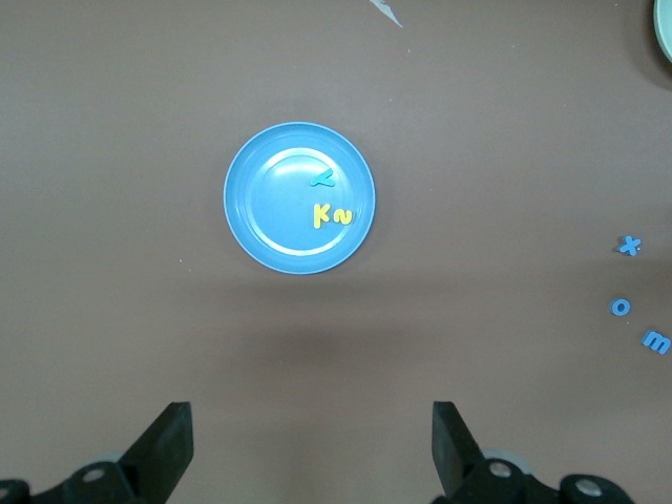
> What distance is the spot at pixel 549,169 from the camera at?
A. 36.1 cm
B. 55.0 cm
B
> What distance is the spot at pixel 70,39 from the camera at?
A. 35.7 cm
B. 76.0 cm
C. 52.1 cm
C
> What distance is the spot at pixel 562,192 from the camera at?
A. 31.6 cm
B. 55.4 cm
B
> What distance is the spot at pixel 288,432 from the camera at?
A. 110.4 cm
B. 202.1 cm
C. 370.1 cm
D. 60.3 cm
D
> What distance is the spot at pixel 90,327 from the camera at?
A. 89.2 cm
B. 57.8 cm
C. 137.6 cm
B
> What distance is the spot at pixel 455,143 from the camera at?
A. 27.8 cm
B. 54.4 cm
B
